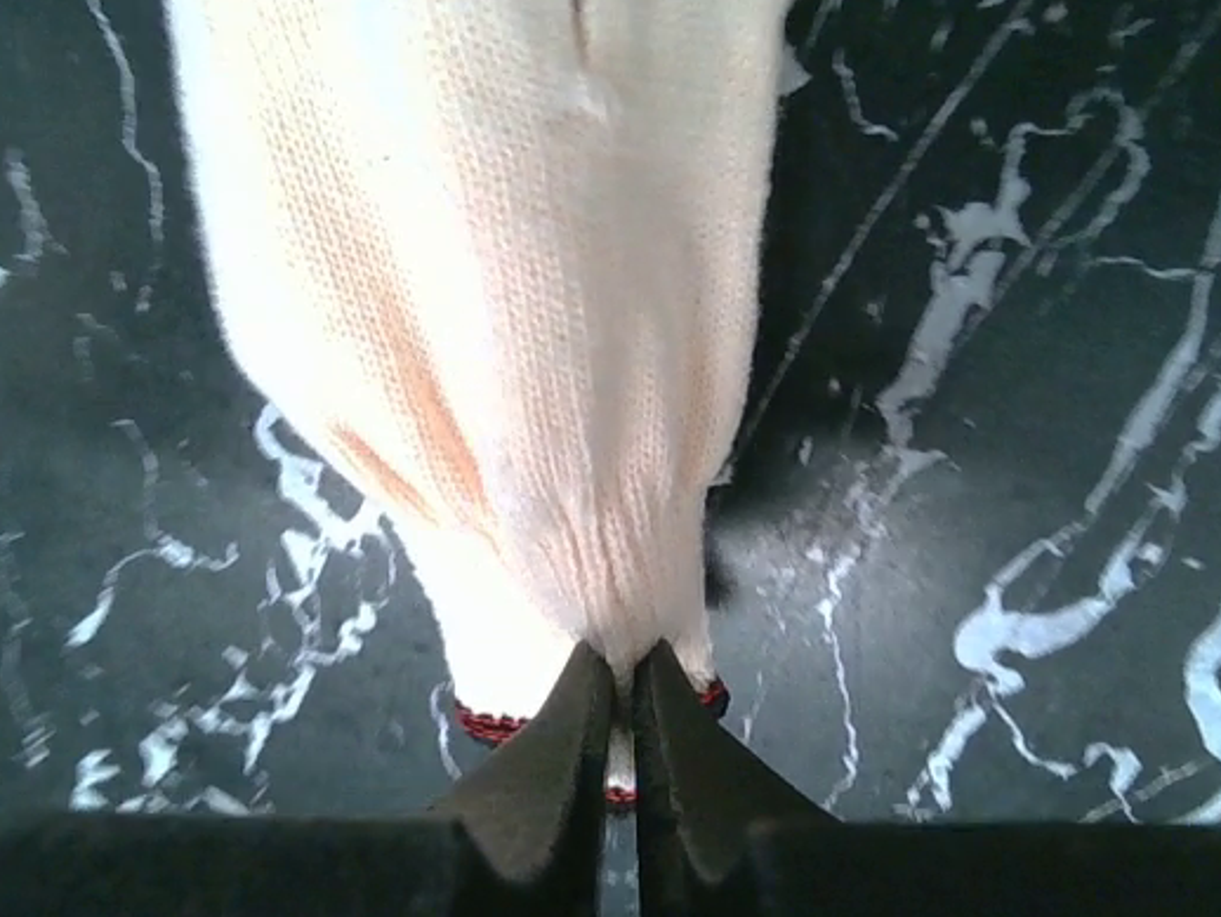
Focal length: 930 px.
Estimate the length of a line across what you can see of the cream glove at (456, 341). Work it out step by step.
Real size ≈ 7.8 cm
Edge pixels: (229, 341), (750, 341)
Size in the image = 750 − 229 = 521 px
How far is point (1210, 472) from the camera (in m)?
0.14
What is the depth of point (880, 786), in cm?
18.6
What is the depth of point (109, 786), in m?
0.22
